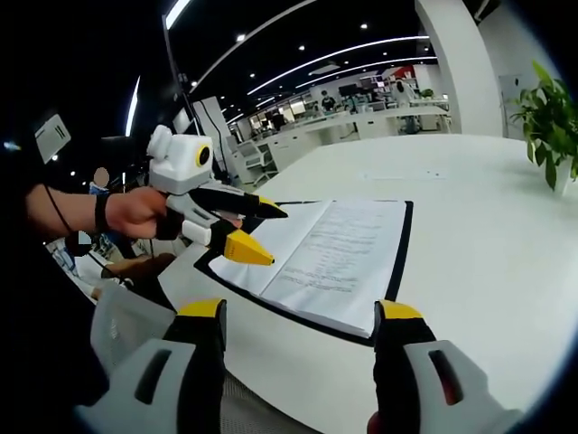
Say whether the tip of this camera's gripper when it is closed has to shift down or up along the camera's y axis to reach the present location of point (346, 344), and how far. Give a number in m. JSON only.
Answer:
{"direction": "down", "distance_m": 0.085}

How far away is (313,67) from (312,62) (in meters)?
0.807

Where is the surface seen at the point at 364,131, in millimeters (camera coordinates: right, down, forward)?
(859, -1135, 2119)

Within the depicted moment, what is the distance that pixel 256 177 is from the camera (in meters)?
3.528

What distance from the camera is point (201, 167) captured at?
0.202 m

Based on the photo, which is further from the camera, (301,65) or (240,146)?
(301,65)

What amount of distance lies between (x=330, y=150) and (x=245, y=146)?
2664mm

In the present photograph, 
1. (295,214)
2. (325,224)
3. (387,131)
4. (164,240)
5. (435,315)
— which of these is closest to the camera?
(435,315)

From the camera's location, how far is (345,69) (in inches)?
179.85

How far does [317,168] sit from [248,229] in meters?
0.424

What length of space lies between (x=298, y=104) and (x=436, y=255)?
6037 millimetres

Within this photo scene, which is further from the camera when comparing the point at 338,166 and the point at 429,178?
the point at 338,166

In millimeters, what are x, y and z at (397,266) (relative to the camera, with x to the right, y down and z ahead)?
(152, 67, 253)

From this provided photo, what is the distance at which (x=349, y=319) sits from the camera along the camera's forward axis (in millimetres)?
201

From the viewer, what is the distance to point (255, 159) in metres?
3.254

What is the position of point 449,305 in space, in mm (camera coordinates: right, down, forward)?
(193, 106, 165)

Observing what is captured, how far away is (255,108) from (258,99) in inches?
12.50

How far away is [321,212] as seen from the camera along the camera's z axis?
453mm

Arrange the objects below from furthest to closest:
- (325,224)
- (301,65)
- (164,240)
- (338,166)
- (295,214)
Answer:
1. (301,65)
2. (338,166)
3. (295,214)
4. (325,224)
5. (164,240)

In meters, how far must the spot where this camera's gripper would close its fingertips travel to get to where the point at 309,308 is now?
0.126

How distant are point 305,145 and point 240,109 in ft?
11.859

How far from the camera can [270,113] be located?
4.900m

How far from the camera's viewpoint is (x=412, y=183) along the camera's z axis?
1.412ft

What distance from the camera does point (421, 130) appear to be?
11.365 feet

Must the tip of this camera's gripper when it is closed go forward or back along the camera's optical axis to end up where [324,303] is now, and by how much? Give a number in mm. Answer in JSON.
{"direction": "forward", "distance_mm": 112}

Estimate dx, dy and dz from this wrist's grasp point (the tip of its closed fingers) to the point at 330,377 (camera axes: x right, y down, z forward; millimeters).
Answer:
(34, 113, 33)
